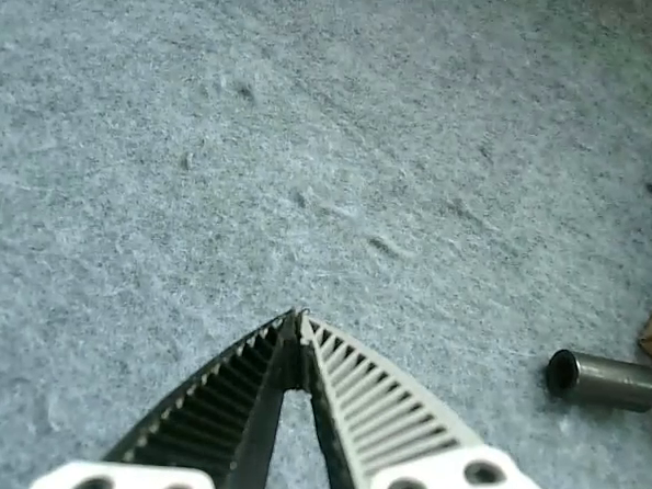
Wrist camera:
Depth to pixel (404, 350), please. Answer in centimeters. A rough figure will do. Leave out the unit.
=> 18
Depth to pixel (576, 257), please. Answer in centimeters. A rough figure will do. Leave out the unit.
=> 22
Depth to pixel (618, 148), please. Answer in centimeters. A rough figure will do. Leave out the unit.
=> 25
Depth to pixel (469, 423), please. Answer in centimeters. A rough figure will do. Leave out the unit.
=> 17
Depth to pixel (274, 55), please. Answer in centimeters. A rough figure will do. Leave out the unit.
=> 22
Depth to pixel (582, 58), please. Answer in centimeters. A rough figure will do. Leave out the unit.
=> 27
